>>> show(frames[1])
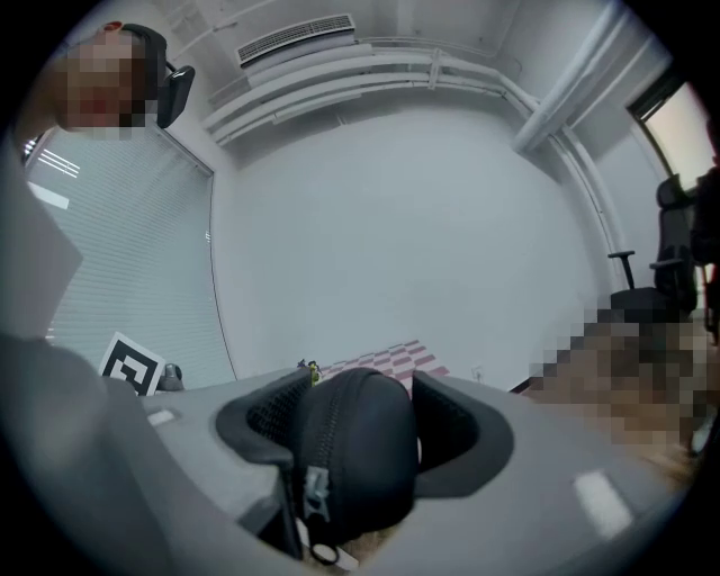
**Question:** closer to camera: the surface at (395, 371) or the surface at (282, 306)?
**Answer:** surface at (395, 371)

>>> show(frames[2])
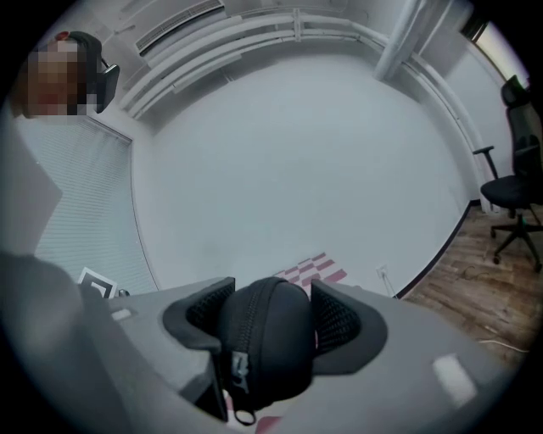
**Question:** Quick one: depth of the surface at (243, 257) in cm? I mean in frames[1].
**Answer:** 110

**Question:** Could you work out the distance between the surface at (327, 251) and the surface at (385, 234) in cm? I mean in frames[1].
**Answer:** 39

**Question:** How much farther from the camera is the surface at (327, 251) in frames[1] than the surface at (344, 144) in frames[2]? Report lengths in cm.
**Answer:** 28

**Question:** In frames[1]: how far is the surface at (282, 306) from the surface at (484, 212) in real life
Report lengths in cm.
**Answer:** 158

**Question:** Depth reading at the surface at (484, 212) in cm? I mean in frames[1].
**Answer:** 103

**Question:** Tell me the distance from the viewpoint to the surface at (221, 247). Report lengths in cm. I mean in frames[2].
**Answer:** 85

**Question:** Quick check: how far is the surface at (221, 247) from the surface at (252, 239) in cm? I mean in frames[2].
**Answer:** 23

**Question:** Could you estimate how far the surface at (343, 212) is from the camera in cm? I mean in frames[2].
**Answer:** 77

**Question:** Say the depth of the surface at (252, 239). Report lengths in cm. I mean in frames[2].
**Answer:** 83

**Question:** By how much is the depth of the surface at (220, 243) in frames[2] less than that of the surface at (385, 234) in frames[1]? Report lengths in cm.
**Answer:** 21

